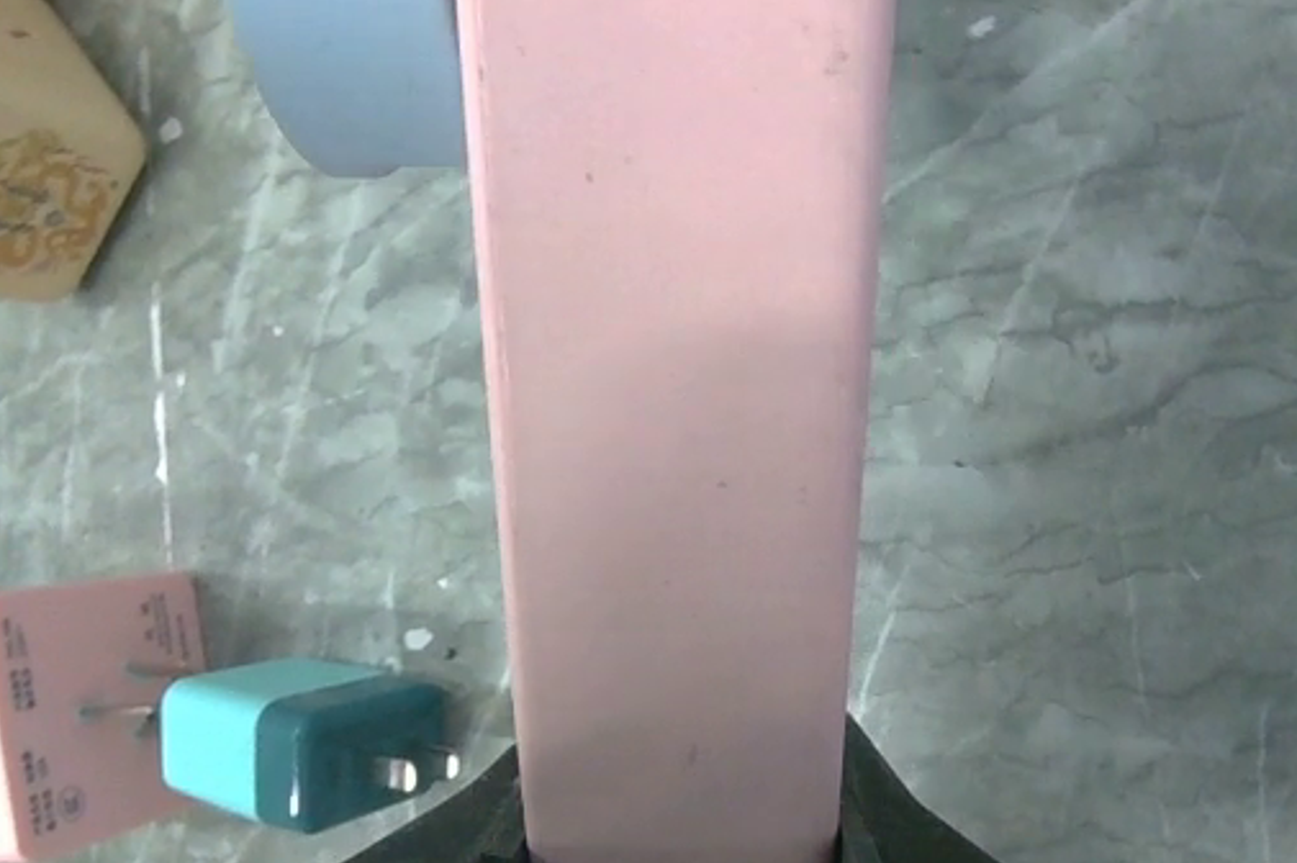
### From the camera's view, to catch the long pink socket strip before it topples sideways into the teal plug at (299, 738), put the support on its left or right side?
left

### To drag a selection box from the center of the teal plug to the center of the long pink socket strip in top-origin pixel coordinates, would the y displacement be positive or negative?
negative

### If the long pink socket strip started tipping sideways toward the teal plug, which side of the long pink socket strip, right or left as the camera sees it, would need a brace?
left

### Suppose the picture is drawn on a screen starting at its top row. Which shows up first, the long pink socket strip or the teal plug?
the long pink socket strip

